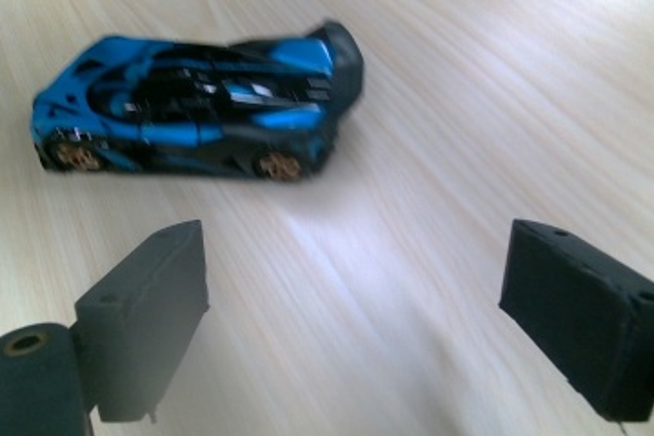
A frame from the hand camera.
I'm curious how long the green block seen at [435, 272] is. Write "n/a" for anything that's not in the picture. n/a
